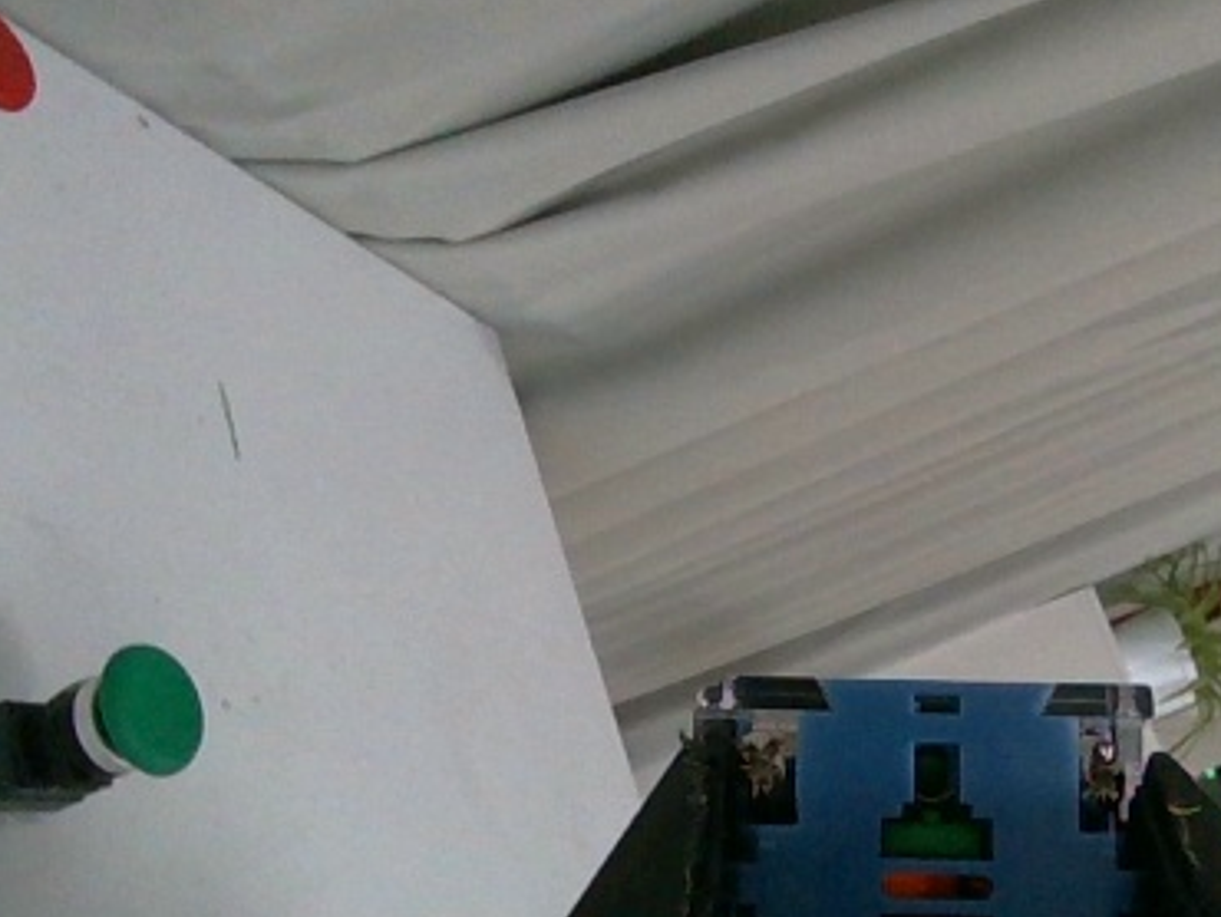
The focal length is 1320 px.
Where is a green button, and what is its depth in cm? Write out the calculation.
Location: (146, 704)
Endpoints: (119, 650), (179, 771)
Span in the image = √((179 - 119)² + (771 - 650)²) = 135 px
Physical span ≈ 3.8 cm
Distance from the camera = focal length · physical span / span in the image = 1320 · 3.8 / 135 = 37.2 cm
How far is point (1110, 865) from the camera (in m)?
0.092
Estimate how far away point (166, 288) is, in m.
0.590
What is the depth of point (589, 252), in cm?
79.8
